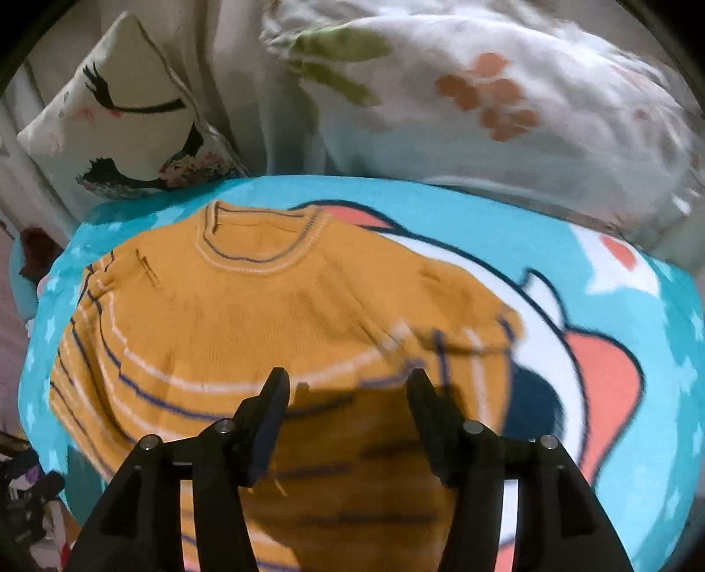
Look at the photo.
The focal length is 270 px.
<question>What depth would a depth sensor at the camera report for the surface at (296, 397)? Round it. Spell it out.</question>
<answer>fifteen centimetres</answer>
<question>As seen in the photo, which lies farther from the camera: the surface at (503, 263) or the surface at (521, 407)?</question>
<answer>the surface at (503, 263)</answer>
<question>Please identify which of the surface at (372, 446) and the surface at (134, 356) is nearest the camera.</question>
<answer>the surface at (372, 446)</answer>
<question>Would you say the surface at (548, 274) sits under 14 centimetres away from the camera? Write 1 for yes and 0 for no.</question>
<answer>0</answer>
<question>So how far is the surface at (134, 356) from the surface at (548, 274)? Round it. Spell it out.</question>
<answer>thirty-six centimetres</answer>
